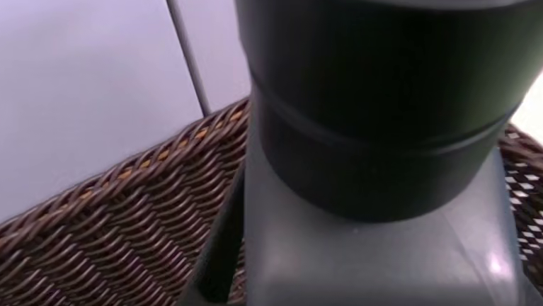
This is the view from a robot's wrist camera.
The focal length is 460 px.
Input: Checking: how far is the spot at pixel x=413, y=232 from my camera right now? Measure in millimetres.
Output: about 68 millimetres
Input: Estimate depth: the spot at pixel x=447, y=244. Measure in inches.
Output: about 2.6 inches
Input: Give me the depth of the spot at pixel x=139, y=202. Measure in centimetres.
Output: about 22.4 centimetres
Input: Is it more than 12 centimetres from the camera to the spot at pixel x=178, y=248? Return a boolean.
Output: true
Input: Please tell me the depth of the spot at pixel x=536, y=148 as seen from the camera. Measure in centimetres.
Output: about 20.6 centimetres
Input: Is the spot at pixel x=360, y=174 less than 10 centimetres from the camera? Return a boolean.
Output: true
